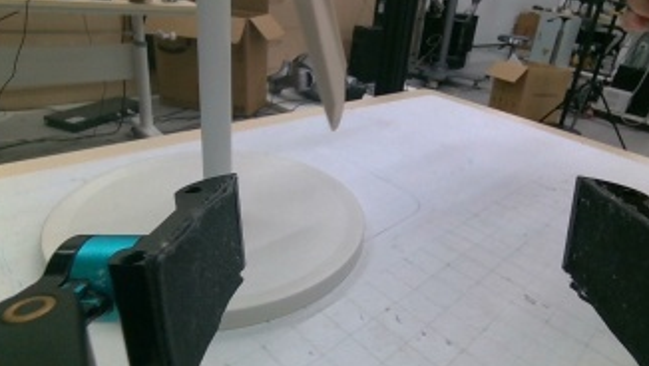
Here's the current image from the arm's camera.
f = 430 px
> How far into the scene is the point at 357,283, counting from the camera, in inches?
10.6in or so.
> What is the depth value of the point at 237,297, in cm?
That's 23.4cm.
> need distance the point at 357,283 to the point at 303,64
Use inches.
Best guess: 91.7in.
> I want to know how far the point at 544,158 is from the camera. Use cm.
About 50.3cm.
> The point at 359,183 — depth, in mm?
I'd estimate 394mm.
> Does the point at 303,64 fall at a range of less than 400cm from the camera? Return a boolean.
true
